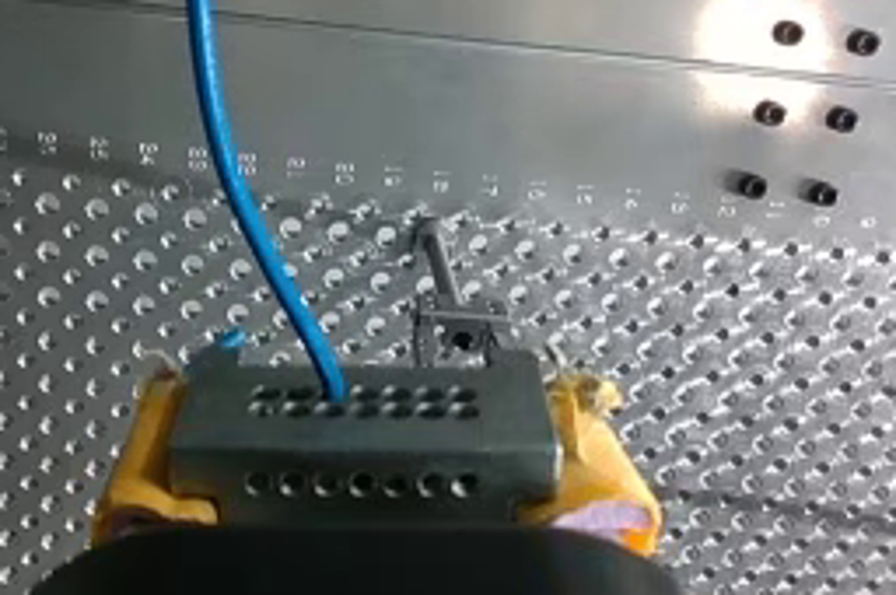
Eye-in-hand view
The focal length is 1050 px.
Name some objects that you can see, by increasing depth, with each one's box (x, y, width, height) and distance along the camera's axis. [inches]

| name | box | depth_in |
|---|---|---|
| black screw | [826, 105, 35, 28] | 16.7 |
| black screw | [732, 172, 34, 28] | 16.9 |
| metal rod | [416, 217, 46, 87] | 17.1 |

